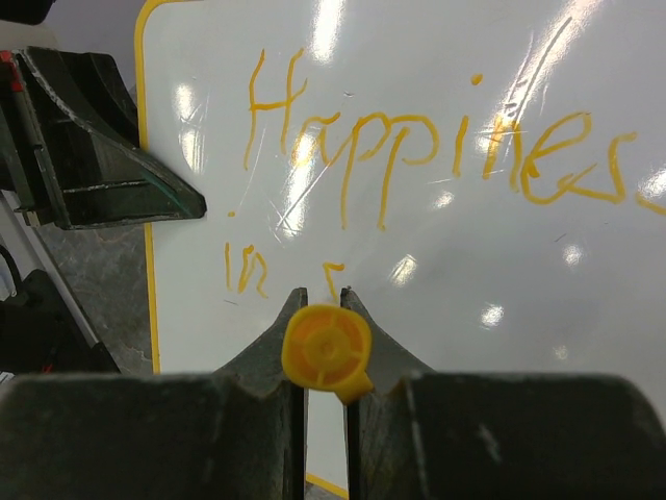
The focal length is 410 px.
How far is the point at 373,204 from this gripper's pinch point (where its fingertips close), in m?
0.07

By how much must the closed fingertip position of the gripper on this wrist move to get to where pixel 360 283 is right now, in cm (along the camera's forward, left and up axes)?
(6.1, -1.7, 0.1)

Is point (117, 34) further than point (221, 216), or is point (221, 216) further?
point (117, 34)

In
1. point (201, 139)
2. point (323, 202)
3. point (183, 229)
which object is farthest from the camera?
point (183, 229)

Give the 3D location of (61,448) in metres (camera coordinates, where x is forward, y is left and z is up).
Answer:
(0.031, 0.021, -0.015)

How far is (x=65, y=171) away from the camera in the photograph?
9.25 inches

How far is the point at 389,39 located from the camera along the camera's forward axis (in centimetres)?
17.6

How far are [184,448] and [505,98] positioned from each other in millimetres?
172

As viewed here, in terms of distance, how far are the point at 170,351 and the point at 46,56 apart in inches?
7.62

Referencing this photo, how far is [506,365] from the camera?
7.23 inches

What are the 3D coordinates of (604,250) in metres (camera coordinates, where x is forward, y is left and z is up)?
(0.156, -0.106, 0.000)

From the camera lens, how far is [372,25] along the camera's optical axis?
0.583ft

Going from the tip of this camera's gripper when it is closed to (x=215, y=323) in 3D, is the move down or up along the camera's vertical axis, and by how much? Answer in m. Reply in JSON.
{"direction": "down", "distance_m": 0.028}

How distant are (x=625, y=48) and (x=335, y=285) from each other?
154 millimetres

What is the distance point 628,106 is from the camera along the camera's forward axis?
0.14 m

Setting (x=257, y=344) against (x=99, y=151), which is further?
(x=99, y=151)

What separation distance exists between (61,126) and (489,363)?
264 millimetres

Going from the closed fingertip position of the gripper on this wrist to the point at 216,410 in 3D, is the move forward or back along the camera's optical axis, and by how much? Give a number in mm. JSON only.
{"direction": "back", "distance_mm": 114}

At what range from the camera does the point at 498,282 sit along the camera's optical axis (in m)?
0.18

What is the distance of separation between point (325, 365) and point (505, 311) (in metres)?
0.13

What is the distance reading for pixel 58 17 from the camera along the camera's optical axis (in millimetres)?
516

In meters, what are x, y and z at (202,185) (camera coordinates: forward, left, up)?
(0.240, 0.076, 0.038)

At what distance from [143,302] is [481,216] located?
343mm

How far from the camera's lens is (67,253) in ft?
1.54

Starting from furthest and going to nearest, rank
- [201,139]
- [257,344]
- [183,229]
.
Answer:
[183,229] > [201,139] > [257,344]

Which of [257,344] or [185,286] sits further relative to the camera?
[185,286]

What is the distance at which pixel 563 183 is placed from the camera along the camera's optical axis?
0.16m
